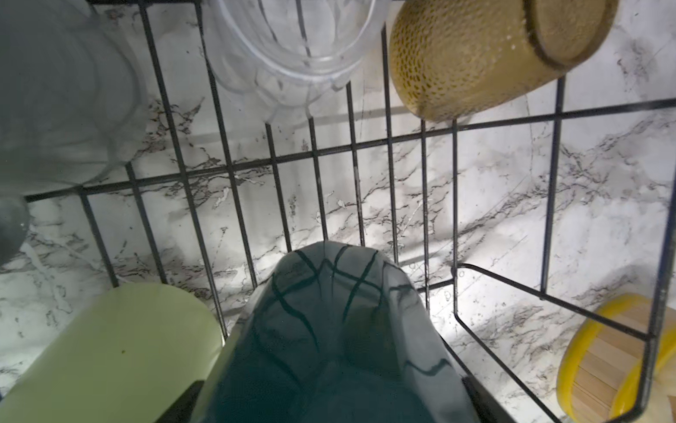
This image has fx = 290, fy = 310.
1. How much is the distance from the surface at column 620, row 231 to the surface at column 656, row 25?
approximately 6.9 inches
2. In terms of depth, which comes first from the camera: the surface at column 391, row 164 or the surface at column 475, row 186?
the surface at column 391, row 164
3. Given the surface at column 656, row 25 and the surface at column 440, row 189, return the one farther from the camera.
the surface at column 656, row 25
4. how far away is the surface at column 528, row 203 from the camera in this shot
approximately 10.5 inches
